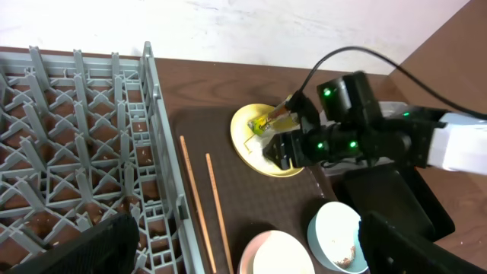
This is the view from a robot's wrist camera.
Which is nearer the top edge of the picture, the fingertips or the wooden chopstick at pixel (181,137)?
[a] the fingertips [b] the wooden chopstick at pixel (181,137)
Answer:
b
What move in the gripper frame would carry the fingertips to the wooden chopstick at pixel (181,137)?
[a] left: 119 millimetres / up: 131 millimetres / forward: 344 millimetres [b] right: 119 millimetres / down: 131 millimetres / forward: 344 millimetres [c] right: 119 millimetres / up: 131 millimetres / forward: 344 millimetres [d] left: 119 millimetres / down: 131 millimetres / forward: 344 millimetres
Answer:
d
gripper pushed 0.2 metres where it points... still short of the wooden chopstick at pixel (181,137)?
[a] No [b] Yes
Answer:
b
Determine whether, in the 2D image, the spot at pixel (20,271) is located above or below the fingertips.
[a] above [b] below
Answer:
b
